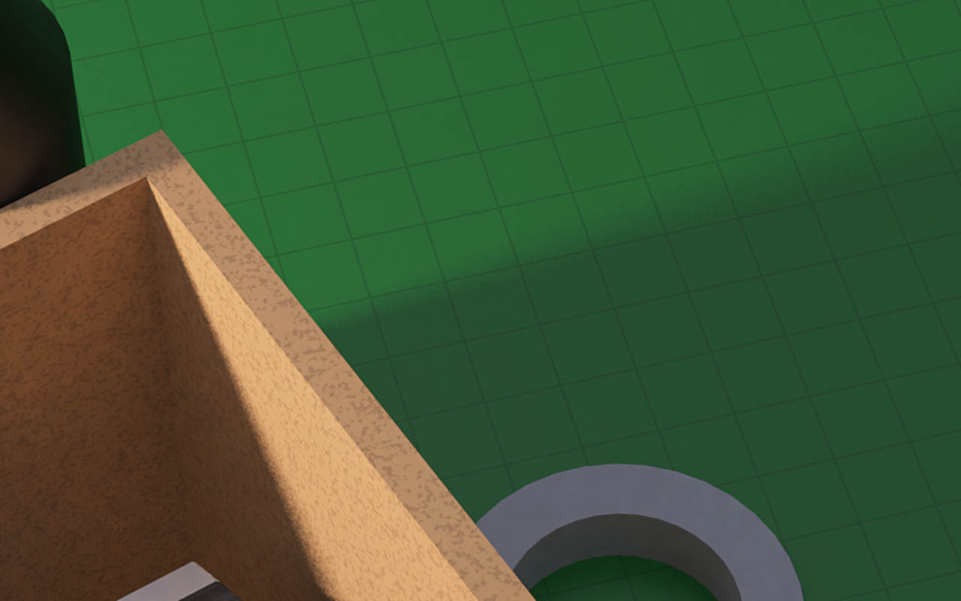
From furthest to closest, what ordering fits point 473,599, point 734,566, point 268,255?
point 268,255 → point 734,566 → point 473,599

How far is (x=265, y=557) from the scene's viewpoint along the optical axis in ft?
3.634

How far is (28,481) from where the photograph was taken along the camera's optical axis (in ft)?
3.618

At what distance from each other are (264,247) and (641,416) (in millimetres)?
147

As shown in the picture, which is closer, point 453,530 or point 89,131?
point 453,530

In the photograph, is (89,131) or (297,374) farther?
(89,131)

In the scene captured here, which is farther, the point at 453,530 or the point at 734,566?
the point at 734,566

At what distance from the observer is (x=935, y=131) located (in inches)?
52.28

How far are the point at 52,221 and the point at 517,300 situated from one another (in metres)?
0.290

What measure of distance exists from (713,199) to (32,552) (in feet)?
0.990

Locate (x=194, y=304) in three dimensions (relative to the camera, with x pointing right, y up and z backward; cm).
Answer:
(-8.0, -0.1, -105.0)

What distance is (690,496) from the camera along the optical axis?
1.205 m

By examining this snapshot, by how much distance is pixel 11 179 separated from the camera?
1.023m

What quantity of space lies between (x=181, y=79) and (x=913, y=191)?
0.862ft

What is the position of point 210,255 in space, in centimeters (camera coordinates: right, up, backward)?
(-7.3, 1.2, -101.7)

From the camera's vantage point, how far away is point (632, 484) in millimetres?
1208

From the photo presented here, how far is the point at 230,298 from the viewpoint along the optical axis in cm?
101.7

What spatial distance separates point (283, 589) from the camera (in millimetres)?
1107

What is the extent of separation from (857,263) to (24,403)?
34.1 cm

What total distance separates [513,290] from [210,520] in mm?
184

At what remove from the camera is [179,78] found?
1.345 meters

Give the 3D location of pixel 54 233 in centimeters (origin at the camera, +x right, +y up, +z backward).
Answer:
(-11.6, 1.8, -102.8)

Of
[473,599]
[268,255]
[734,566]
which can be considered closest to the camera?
[473,599]
